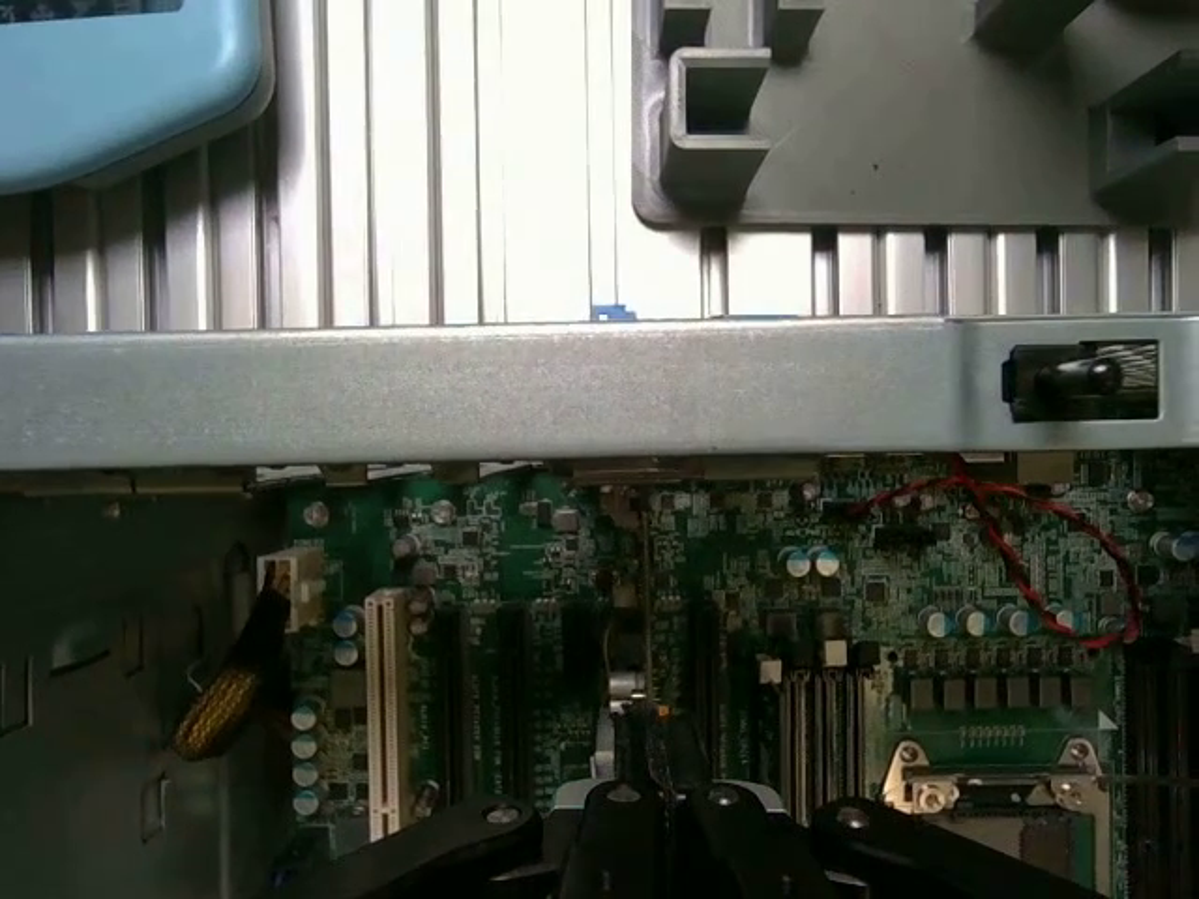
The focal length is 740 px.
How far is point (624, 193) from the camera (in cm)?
26.0
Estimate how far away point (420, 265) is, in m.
0.260
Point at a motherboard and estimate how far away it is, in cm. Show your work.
Pixel: (851, 647)
Edge pixels: (293, 674), (1128, 674)
Span in the image = 1128 - 293 = 835 px
True span ~ 27.5 cm
Distance = focal length * true span / span in the image = 740 * 27.5 / 835 = 24.4 cm
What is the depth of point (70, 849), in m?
0.153
